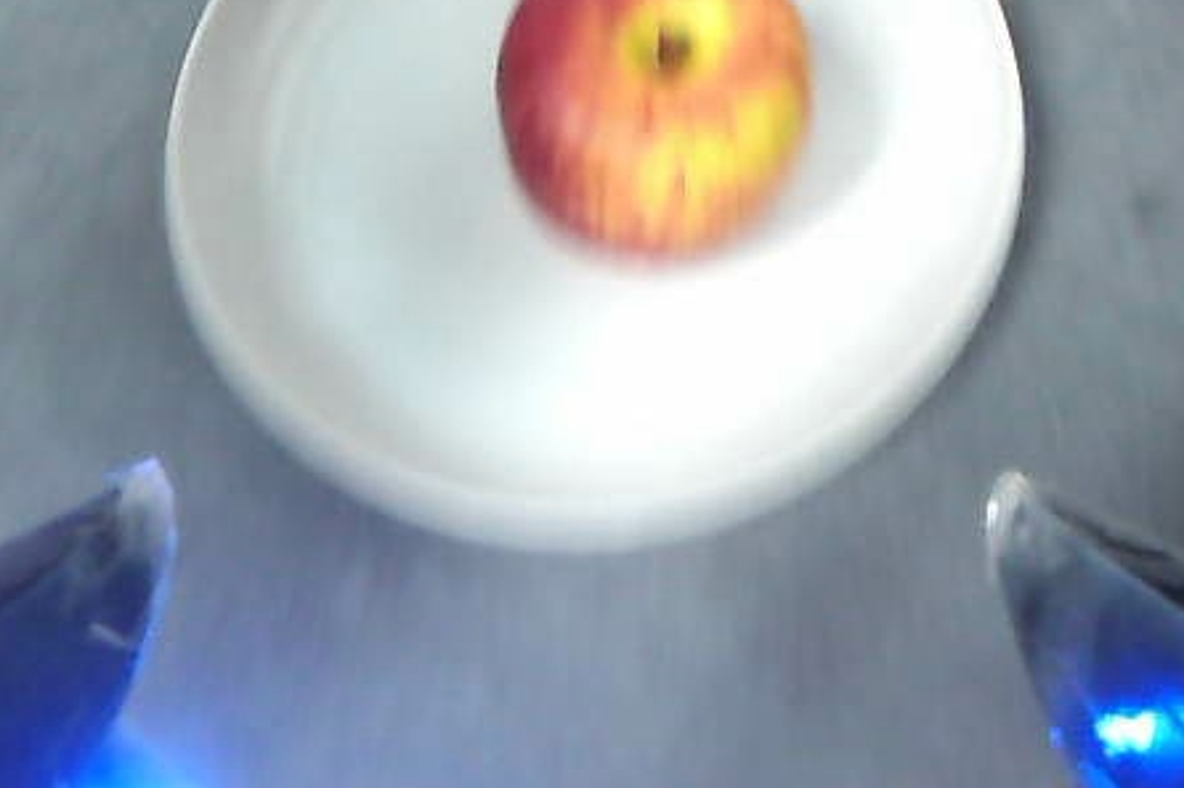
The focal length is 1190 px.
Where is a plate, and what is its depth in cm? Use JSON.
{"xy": [511, 386], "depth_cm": 29.0}
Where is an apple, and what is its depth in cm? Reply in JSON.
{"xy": [654, 62], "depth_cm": 23.8}
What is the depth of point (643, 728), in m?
0.269
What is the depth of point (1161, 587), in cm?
8.0
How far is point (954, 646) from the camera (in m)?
0.094
